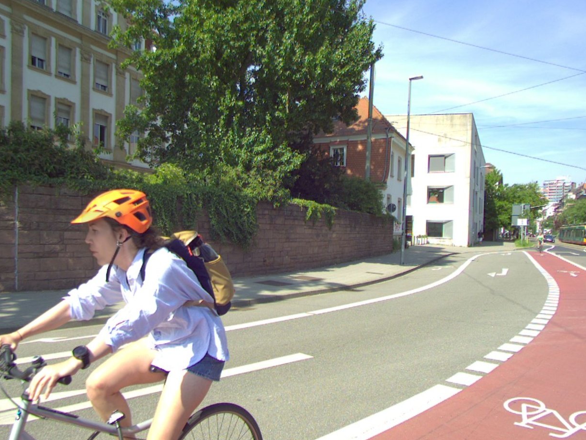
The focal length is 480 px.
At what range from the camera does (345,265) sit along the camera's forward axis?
20.4 meters

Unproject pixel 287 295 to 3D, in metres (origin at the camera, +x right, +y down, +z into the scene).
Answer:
(-0.16, 1.79, 11.85)

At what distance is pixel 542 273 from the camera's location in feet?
67.1

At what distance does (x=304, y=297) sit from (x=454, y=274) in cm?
920

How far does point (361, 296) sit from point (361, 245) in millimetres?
12880

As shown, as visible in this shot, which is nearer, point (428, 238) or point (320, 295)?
point (320, 295)

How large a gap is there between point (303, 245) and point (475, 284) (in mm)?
5795

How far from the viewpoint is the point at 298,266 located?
17587 mm

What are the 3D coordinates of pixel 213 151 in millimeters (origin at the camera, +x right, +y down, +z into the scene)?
(-3395, -2794, 20056)

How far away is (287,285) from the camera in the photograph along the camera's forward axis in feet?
43.5

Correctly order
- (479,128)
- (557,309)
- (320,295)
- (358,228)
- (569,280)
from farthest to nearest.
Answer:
(479,128), (358,228), (569,280), (320,295), (557,309)

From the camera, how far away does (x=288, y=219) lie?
16840 mm

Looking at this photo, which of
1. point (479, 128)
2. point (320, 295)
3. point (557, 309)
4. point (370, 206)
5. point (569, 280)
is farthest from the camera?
point (479, 128)

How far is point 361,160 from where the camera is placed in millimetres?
34122

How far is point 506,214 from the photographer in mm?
80270

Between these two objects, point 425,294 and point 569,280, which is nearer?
point 425,294

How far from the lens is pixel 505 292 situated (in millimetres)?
13741

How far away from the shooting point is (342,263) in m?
21.0

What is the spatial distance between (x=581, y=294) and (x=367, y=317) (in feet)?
25.3

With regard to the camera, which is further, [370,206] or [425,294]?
[370,206]

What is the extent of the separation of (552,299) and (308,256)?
26.9 ft

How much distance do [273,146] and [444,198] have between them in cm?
4143

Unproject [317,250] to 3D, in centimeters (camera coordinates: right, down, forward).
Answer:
(92, 117, 1910)
